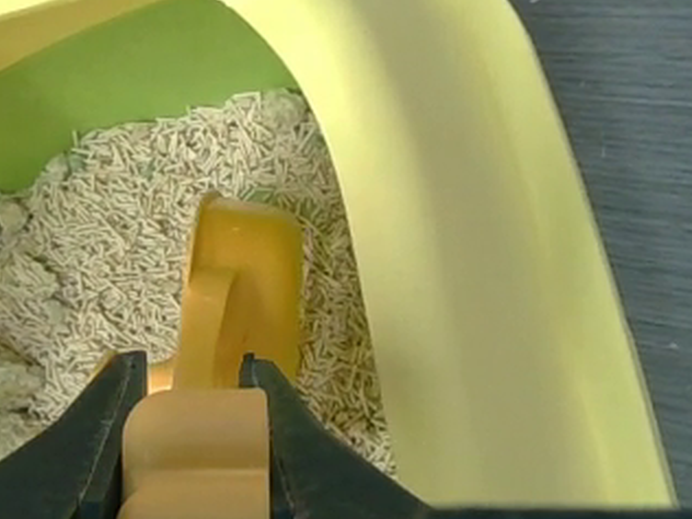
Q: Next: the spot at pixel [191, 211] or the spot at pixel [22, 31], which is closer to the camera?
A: the spot at pixel [22, 31]
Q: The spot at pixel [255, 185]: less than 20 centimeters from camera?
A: no
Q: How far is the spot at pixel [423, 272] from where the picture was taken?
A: 15.6 centimeters
